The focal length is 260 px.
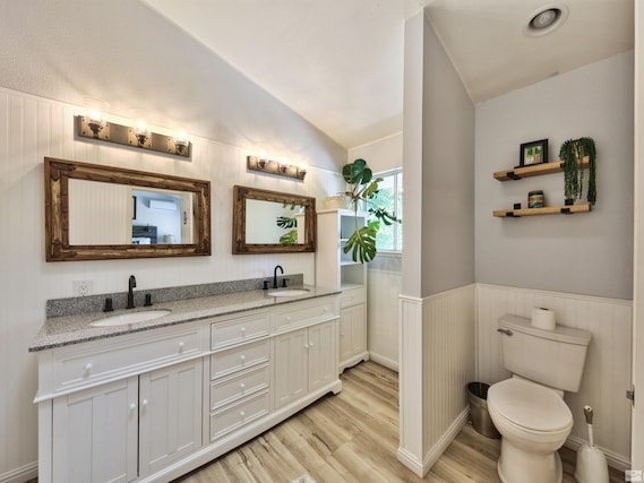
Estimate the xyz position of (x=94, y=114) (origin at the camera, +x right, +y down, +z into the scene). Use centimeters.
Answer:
(-148, -82, 160)

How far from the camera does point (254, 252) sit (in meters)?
2.44

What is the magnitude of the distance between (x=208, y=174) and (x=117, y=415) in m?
1.71

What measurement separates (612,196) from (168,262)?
3070mm

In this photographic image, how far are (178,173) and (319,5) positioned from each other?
150 centimetres

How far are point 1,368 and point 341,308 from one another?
8.10ft

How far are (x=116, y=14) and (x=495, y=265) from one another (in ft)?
10.8

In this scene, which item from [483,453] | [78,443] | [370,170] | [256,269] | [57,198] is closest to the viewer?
[78,443]

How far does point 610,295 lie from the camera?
5.77ft

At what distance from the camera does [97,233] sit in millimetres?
1649

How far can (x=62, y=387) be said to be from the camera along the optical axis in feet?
3.82

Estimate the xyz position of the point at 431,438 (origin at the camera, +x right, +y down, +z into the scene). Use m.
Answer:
(0.69, 1.26, 1.70)

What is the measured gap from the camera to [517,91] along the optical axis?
82.8 inches

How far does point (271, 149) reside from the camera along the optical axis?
101 inches

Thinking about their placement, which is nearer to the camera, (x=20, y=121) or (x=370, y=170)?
(x=20, y=121)

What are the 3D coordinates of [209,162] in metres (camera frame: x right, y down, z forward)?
(-0.96, -0.67, 2.15)

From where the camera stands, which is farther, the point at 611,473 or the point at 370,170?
the point at 370,170

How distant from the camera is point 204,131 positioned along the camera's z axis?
2106mm

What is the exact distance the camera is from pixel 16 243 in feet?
4.60

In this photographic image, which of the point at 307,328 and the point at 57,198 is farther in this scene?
the point at 307,328

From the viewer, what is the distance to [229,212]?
7.51ft

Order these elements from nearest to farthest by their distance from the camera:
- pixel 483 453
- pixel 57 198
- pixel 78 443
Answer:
pixel 78 443 → pixel 57 198 → pixel 483 453

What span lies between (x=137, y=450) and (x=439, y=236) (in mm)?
2188
